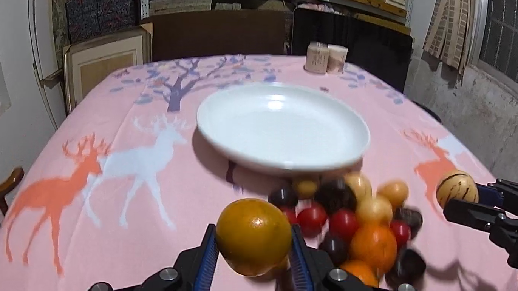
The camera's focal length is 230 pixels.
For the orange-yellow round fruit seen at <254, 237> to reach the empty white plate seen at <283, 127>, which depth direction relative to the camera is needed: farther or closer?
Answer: farther
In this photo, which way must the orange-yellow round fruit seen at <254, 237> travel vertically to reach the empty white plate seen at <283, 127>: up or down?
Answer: up
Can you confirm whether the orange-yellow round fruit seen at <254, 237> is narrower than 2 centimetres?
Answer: No.
